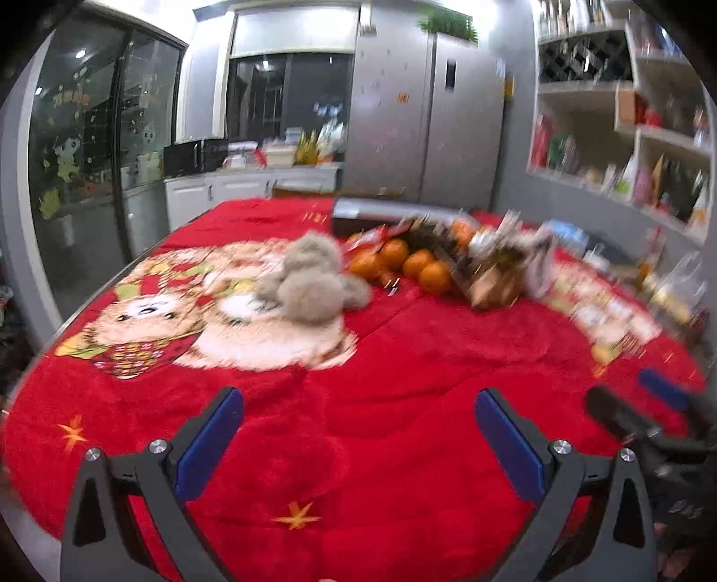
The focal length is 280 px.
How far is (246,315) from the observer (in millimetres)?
237

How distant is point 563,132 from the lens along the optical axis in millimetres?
944

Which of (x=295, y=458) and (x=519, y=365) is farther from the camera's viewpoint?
(x=519, y=365)

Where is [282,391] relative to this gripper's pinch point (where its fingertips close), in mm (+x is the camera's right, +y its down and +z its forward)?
(-50, 19, 36)

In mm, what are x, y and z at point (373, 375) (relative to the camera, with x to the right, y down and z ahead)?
(10, 48, 190)

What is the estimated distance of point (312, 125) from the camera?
1.819 m

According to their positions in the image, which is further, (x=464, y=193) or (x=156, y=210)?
(x=156, y=210)

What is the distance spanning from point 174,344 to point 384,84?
59.93 inches

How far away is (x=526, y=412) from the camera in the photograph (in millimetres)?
159

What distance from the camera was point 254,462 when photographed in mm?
121

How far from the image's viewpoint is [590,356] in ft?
0.713

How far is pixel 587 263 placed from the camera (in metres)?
0.561

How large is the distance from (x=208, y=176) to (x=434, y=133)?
5.022ft

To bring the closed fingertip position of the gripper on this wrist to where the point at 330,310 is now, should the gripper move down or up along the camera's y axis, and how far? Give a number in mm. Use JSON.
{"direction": "up", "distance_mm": 32}

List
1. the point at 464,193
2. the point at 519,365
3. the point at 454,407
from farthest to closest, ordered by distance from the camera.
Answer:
the point at 464,193 → the point at 519,365 → the point at 454,407

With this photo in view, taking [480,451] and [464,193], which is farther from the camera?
[464,193]

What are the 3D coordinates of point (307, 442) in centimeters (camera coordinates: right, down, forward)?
(-2.9, 7.5, 13.9)

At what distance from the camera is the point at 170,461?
0.181ft

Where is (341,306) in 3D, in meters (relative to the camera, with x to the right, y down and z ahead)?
(-0.016, -0.001, 0.245)

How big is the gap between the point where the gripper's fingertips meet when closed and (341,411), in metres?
0.043

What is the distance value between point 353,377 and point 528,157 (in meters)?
1.567

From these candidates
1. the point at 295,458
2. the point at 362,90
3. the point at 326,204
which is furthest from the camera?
the point at 362,90

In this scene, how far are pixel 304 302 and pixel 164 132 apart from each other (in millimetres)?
2422

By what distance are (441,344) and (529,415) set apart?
9.5 centimetres

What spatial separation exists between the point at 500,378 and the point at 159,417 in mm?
247

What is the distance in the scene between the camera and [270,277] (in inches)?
10.62

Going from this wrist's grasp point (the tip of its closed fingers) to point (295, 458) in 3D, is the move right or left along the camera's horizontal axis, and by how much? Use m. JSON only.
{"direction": "left", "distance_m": 0.034}
